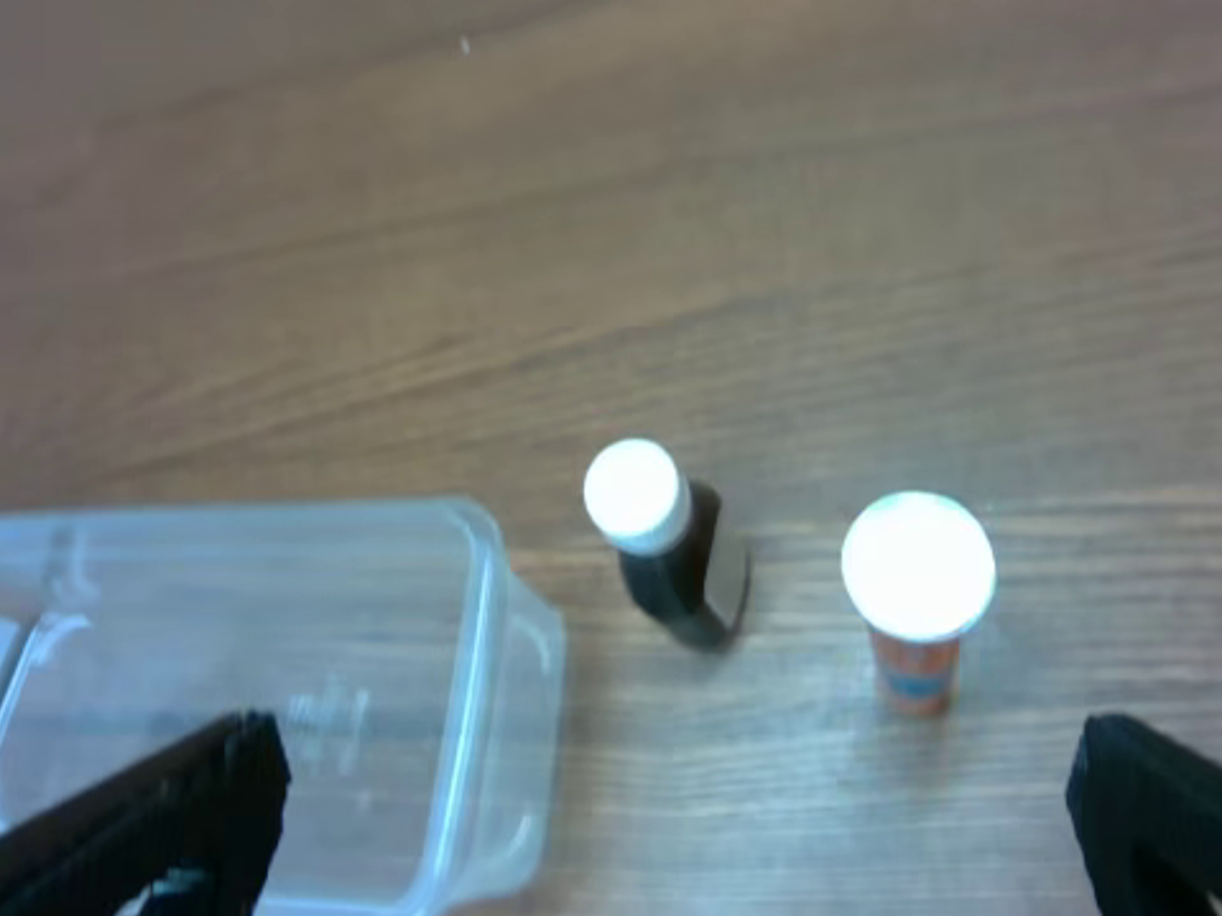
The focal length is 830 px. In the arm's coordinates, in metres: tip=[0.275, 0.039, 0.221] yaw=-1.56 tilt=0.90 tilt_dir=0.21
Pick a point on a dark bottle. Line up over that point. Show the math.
Dark bottle: at (654, 509)
Going straight down, the gripper lands at: (820, 825)
Offset right in the image: about -0.035 m
Offset up in the image: about 0.083 m
Image right, in the arm's axes = (cos(yaw), sin(yaw)) = (cos(-1.56), sin(-1.56)) = (0.011, -1.000)
Image up, in the arm's axes = (-sin(yaw), cos(yaw)) = (1.000, 0.011)
Move = offset right * image right + offset up * image up = -0.035 * (0.011, -1.000) + 0.083 * (1.000, 0.011) = (0.083, 0.036) m
New position = tip + move = (0.275, 0.039) + (0.083, 0.036) = (0.358, 0.075) m
Distance to move = sqrt(0.083^2 + 0.036^2) = 0.090 m
Lined up to begin with (within 0.02 m)? 0.090 >= 0.02, so no
